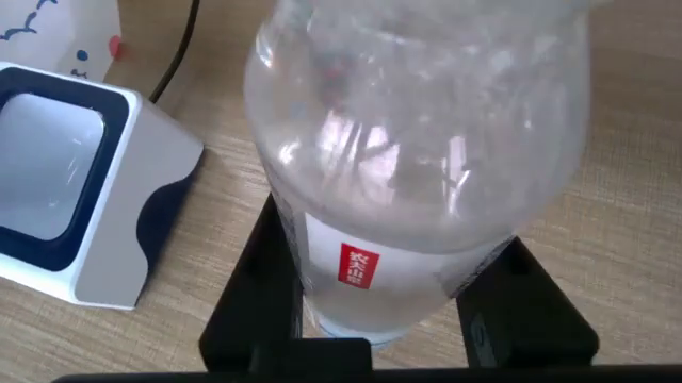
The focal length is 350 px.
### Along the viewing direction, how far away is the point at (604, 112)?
It's 0.212 m away.

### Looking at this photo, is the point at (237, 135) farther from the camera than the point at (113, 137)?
yep

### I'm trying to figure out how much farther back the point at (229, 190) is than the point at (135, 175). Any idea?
Something like 0.050 m.

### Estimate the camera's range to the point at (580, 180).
Maybe 0.199 m.

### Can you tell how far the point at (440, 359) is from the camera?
I'd say 0.179 m.

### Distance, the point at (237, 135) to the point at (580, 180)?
Looks like 0.213 m.

